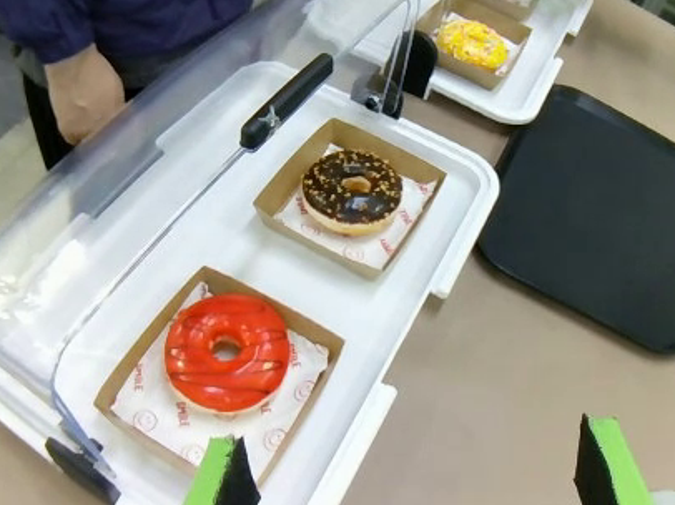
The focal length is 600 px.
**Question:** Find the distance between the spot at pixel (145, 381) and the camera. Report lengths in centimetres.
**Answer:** 43.6

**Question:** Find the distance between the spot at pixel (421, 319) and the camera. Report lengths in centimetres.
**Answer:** 51.2

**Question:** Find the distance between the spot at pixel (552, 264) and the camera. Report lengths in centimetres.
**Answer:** 56.2

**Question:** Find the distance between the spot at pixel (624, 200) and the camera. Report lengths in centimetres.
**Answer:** 63.3

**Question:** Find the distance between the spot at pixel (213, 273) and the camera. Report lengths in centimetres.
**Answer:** 47.6

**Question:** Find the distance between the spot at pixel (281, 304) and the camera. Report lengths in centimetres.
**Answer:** 46.5

